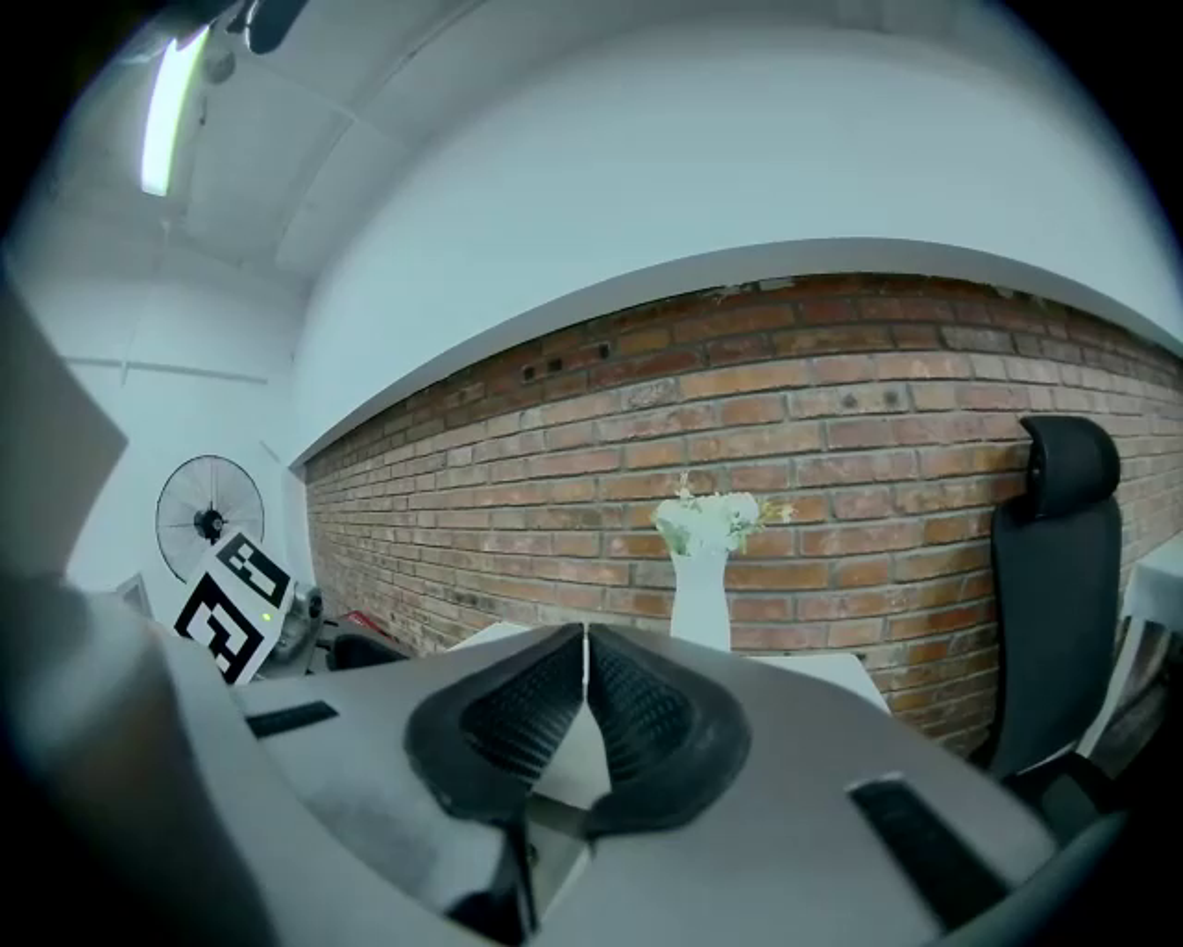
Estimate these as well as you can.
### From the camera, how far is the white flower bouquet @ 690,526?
The white flower bouquet @ 690,526 sits about 32.3 cm away.

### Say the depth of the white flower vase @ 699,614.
It's 33.8 cm away.

